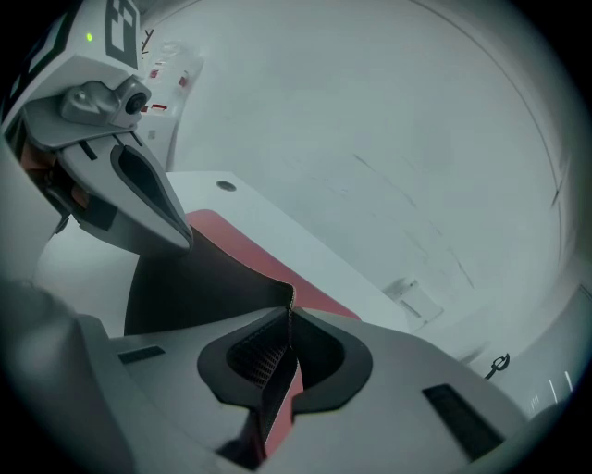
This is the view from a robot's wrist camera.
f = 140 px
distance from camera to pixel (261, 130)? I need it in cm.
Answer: 50.5
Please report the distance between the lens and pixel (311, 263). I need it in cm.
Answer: 34.3
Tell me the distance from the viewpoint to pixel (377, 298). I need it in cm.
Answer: 38.4
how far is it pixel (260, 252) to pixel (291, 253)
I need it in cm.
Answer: 8.7
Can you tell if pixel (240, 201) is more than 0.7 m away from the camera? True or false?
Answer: false
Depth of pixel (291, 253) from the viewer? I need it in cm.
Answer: 33.3
